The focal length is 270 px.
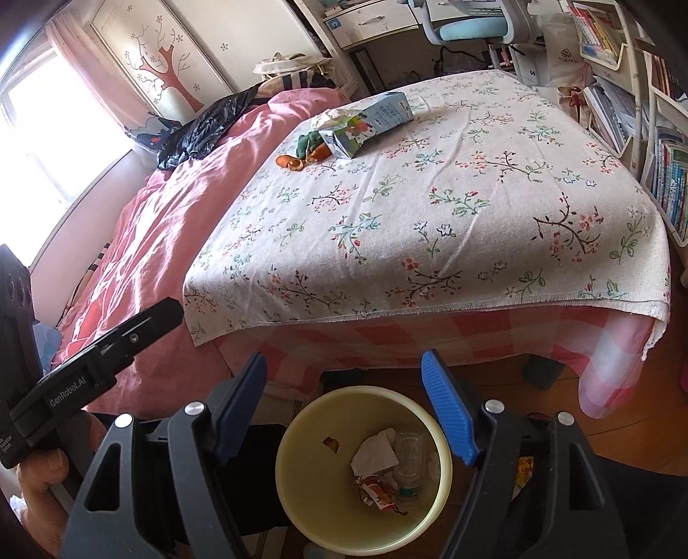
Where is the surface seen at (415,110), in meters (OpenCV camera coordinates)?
(0.110, -0.274, 0.329)

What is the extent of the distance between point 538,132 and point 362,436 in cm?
52.0

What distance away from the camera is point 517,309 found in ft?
0.669

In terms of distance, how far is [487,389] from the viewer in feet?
1.436

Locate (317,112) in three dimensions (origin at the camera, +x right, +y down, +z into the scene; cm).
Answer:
(-7.4, -50.8, 63.9)

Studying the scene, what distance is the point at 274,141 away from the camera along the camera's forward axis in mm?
528

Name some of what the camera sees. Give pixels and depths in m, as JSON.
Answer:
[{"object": "carton", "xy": [378, 118], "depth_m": 0.286}]

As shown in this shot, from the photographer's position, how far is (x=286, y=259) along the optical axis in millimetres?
222

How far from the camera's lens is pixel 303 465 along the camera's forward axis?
12.48 inches

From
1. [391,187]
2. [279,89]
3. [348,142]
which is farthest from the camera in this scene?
[279,89]

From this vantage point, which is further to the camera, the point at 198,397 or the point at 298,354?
the point at 298,354

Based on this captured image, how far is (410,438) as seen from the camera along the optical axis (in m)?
0.406

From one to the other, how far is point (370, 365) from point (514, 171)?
1.177ft

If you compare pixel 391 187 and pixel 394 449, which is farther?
pixel 394 449

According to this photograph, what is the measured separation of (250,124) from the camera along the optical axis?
69.7 cm

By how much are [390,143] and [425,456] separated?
1.622 feet

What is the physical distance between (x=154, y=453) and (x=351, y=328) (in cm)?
25.6

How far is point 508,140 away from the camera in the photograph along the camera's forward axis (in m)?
0.187
